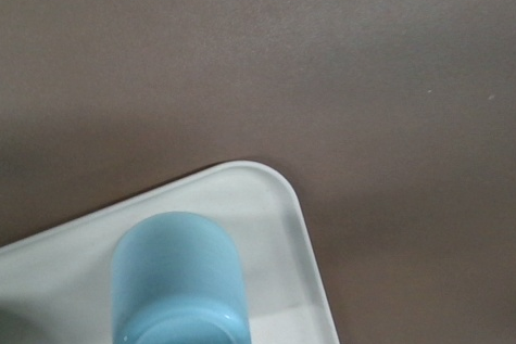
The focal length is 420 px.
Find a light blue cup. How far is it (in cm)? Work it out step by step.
Pixel: (181, 334)
Endpoints: (113, 315), (246, 310)
Size in the image = √((246 - 113)² + (315 - 310)²) = 133 px
True size ≈ 5.7 cm
Depth = focal length × true size / size in the image = 420 × 5.7 / 133 = 18.0 cm
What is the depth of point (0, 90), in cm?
21.0
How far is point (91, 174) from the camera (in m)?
0.227
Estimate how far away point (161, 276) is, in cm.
18.2
